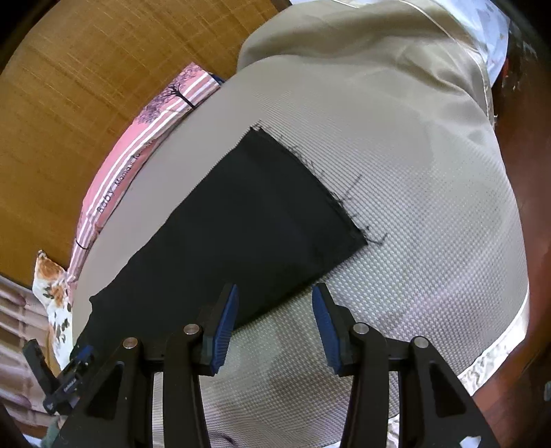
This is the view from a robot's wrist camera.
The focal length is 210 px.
checking depth order, the spot at pixel (208, 168) or the spot at pixel (326, 380) nearer the camera? the spot at pixel (326, 380)
How far back from the lens is the spot at pixel (347, 360), in centimeters? 6.3 centimeters
What's the depth of the spot at pixel (211, 382) in this frame, in centimeters? 14.4 centimeters
Less than 30 centimeters between the lens and the spot at pixel (292, 266)? Write 1 for yes and 0 for no. 1
